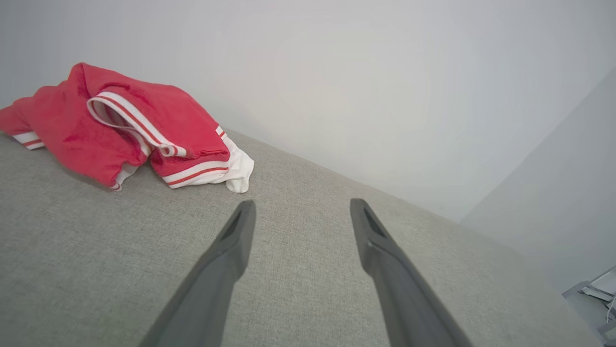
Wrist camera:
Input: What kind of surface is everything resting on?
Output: It is a plain grey, fabric-like surface next to a pale wall.
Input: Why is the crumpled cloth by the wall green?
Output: It's not green; it's red with white trim.
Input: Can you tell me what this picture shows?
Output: A crumpled red garment with white striped trim lies on a grey surface against a pale wall, with two grey gripper fingers in the foreground.
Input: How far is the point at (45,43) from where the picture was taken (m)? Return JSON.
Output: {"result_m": 0.467}
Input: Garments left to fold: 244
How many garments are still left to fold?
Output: 244 garments
